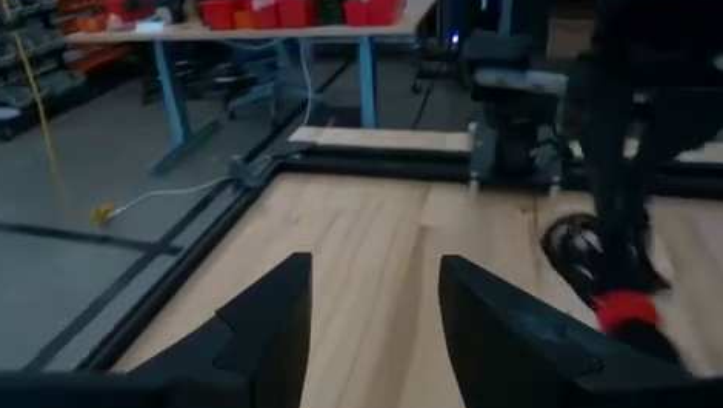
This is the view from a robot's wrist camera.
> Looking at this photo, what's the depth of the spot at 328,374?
Its depth is about 45.0 centimetres.
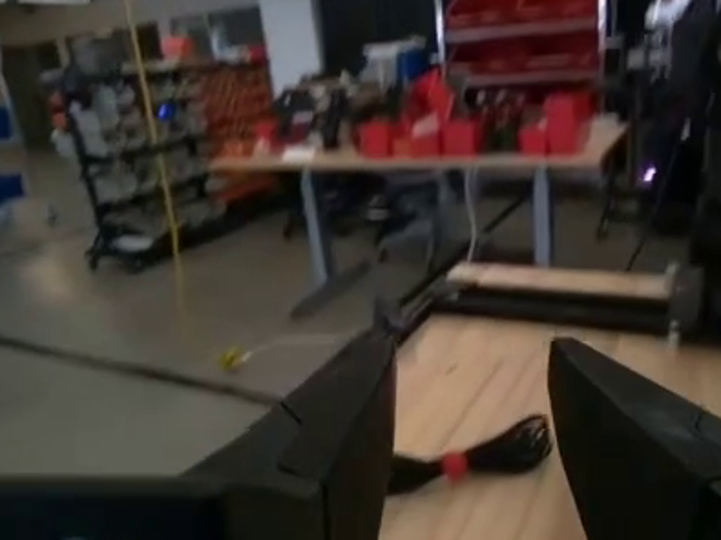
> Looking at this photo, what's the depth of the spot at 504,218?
Its depth is about 399.8 centimetres.
